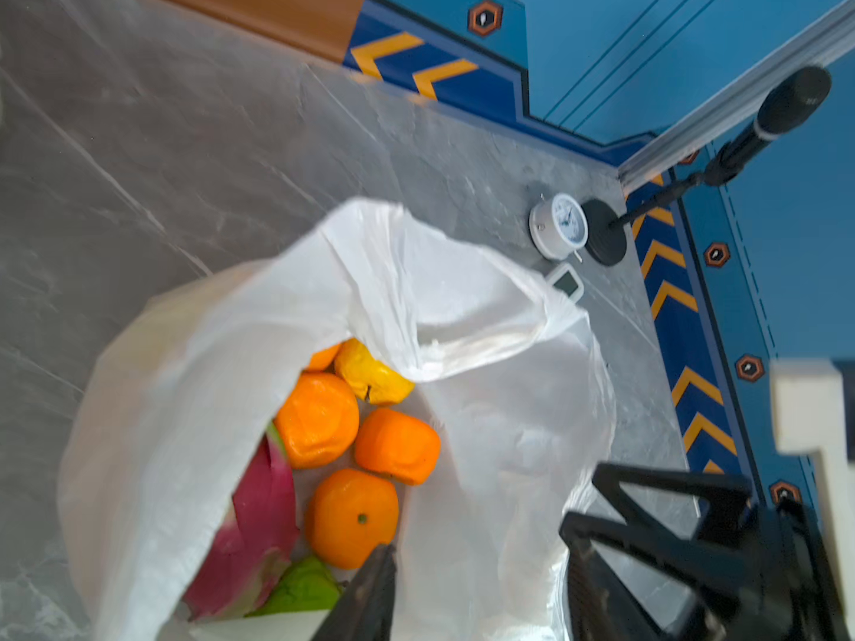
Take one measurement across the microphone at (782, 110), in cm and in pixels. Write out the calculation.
Real size ≈ 19.3 cm
Endpoints: (709, 184), (824, 69)
Size in the image = √((824 - 709)² + (184 - 69)²) = 163 px
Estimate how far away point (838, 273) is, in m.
0.585
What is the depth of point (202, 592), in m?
0.243
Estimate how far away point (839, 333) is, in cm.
58.5
